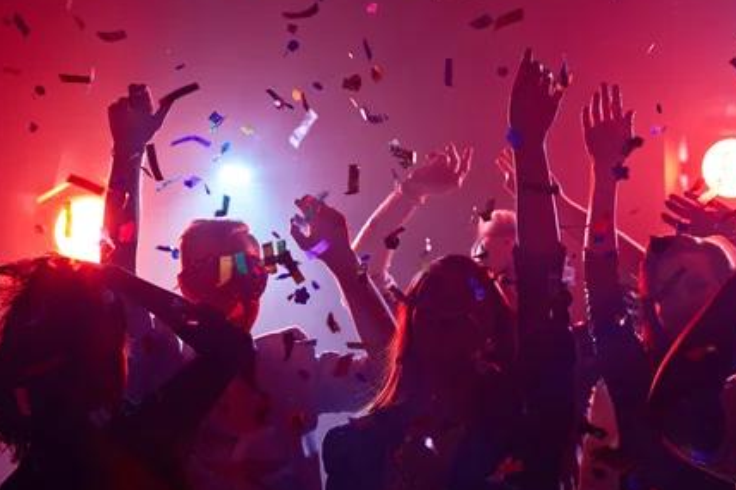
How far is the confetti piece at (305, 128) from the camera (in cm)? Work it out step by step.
Opposite edges: (315, 111), (291, 145)
Actual span ≈ 30.7 cm
Span in pixels = √((315 - 291)² + (145 - 111)²) = 42 px
Focal length ≈ 860 px
Distance from the camera = focal length · actual span / span in pixels = 860 · 30.7 / 42 = 628.6 cm
